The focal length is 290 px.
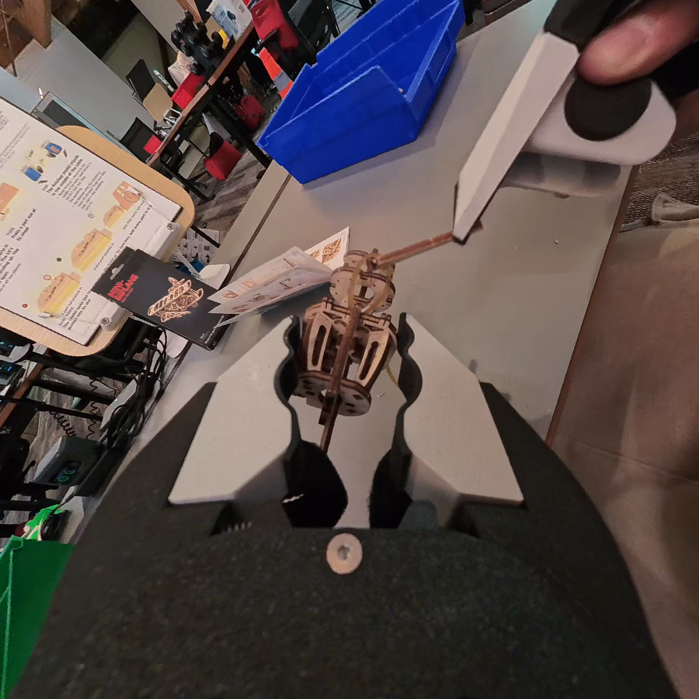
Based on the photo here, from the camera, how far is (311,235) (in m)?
0.474

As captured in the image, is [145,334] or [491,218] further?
[145,334]

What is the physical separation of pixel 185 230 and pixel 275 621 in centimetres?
61.9

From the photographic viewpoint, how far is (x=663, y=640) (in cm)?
16.0

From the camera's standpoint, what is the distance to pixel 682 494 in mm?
185

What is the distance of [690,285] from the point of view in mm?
212

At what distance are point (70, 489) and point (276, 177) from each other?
2.688ft

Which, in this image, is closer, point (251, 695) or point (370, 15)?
point (251, 695)

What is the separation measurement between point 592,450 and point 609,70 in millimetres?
237

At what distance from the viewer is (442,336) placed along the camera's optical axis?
9.94 inches

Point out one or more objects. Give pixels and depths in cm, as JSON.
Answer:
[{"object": "grey desk", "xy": [510, 302], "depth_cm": 22.9}, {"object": "blue plastic bin", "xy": [363, 113], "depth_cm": 39.6}, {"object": "thin wooden stick", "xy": [414, 248], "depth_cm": 13.3}, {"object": "folded paper leaflet", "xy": [280, 280], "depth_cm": 31.7}, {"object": "dark wooden axle", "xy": [335, 382], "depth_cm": 11.3}]

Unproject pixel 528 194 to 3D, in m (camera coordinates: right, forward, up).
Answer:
(0.160, 0.262, 0.138)

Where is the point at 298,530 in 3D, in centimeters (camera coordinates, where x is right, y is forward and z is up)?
(-0.9, 5.3, -3.3)

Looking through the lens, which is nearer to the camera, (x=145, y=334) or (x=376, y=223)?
(x=376, y=223)

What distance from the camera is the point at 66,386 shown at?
2109 mm

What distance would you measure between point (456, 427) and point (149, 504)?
73 mm

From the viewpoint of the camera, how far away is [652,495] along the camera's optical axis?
7.63 inches

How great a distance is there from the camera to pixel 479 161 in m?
0.116
